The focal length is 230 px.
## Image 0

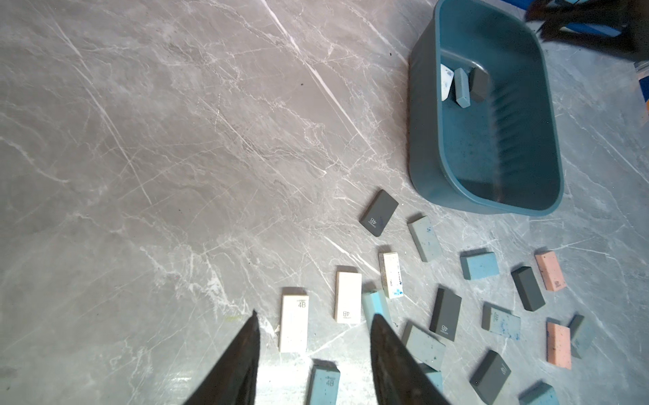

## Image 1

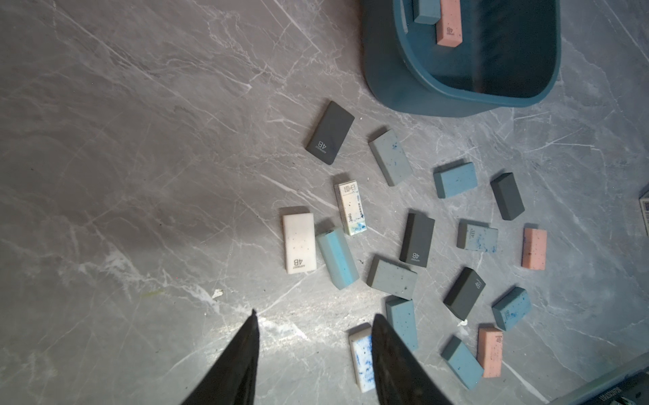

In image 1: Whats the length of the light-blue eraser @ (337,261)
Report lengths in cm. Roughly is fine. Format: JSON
{"answer_cm": 5}

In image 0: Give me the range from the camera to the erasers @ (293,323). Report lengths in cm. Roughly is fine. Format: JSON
{"answer_cm": 21}

